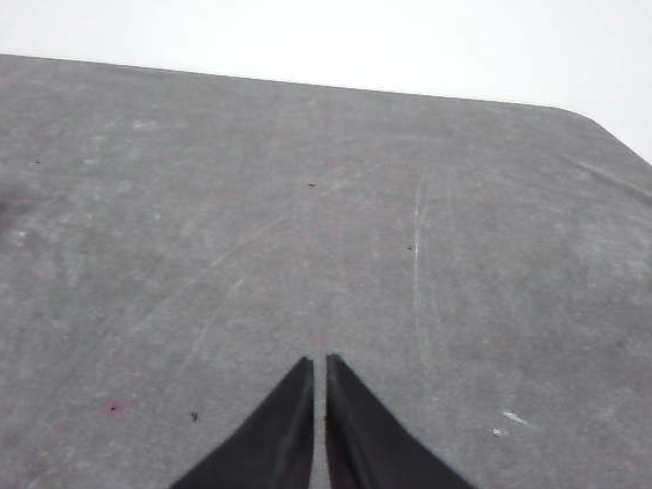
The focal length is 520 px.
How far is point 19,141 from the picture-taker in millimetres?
454

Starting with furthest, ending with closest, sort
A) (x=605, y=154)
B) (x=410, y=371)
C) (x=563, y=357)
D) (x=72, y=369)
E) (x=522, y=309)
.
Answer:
(x=605, y=154) → (x=522, y=309) → (x=563, y=357) → (x=410, y=371) → (x=72, y=369)

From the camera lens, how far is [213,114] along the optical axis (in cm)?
56.3

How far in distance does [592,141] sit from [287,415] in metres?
0.64

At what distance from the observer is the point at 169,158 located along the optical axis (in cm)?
46.1

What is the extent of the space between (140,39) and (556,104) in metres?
0.55

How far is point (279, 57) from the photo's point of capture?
674 millimetres

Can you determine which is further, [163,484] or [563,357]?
[563,357]

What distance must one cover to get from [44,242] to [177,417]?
172 mm

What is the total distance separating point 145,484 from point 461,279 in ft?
0.76

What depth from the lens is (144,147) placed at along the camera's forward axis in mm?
474

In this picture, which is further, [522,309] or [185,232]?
[185,232]

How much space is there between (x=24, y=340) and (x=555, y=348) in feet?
0.96

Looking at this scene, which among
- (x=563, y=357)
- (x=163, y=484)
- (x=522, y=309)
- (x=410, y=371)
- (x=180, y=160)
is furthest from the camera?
(x=180, y=160)

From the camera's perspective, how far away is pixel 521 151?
1.872ft

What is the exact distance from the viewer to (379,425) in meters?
0.09

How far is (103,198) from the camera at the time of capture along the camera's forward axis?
1.285ft

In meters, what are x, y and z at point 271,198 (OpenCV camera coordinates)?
(-0.044, -0.037, 0.422)

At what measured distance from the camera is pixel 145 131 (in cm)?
50.4

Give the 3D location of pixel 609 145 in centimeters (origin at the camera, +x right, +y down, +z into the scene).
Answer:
(33.0, -11.5, 61.8)

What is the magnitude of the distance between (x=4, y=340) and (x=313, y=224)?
212 mm

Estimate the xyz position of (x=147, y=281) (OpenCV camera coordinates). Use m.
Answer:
(-0.109, 0.022, 0.319)

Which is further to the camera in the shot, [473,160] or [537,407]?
[473,160]
